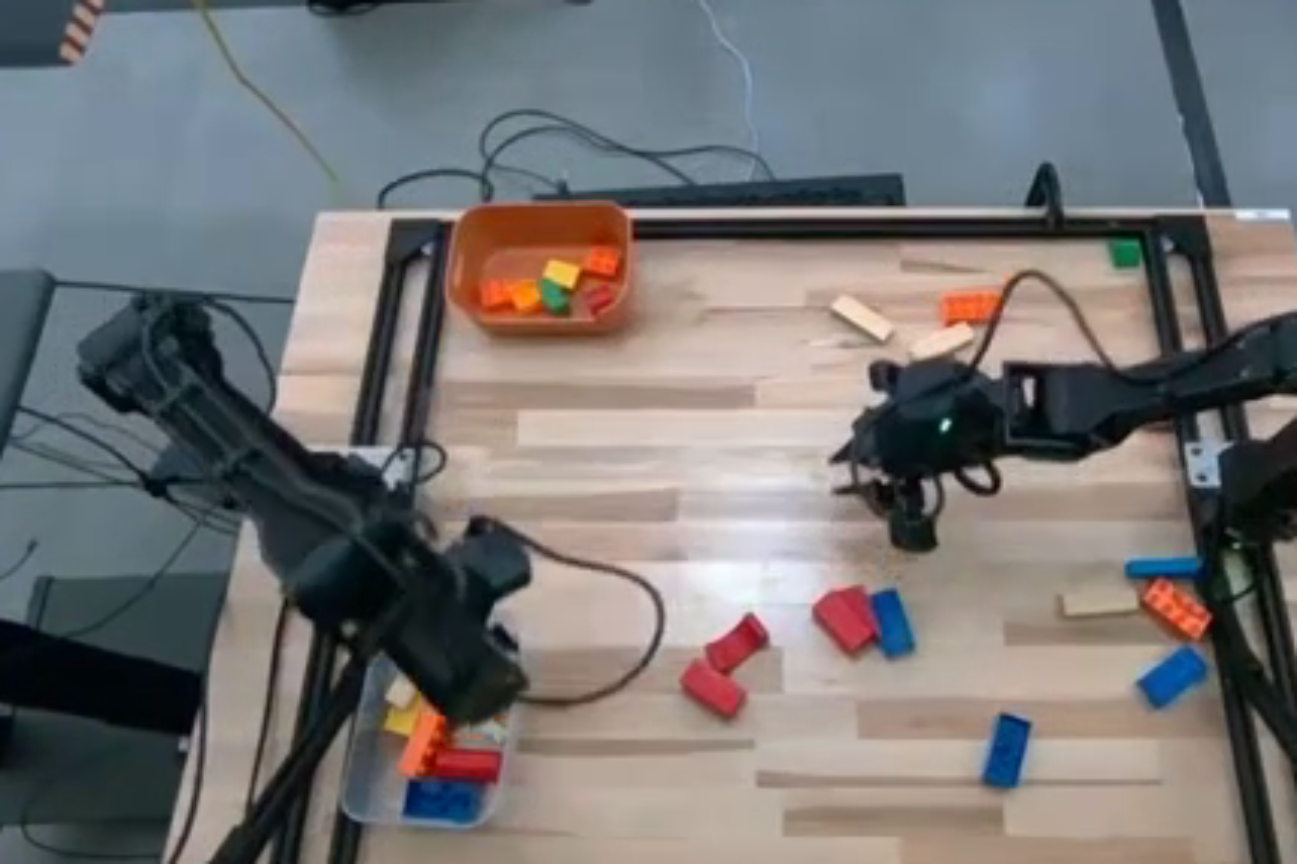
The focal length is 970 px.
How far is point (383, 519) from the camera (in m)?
0.628
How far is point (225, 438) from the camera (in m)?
0.631
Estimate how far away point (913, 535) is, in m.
0.858
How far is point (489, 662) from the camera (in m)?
0.651
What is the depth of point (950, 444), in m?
0.856
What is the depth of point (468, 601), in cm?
74.2
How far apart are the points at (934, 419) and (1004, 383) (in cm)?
7.6
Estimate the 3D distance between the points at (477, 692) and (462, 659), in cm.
4.0
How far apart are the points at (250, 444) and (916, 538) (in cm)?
53.0
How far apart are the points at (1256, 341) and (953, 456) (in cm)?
26.7
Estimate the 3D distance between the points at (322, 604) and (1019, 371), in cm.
55.9
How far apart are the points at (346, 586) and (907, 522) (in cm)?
46.2
